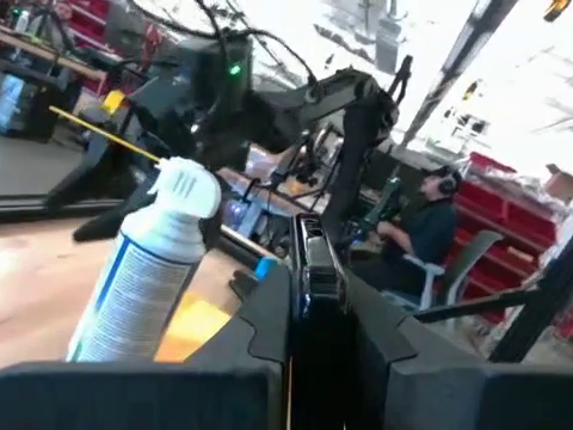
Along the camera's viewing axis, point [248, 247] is 33.9 inches out.
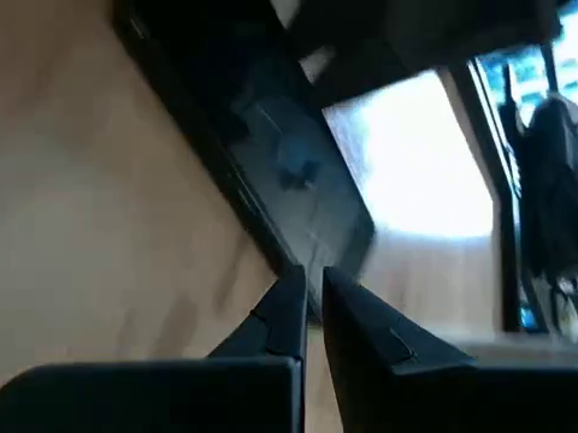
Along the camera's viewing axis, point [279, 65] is 7.0 inches out.
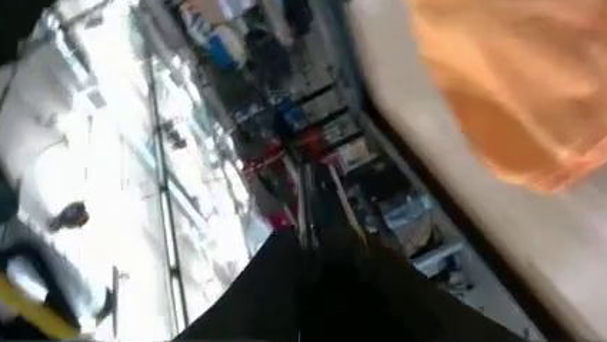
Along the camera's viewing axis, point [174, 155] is 198.0 inches out.
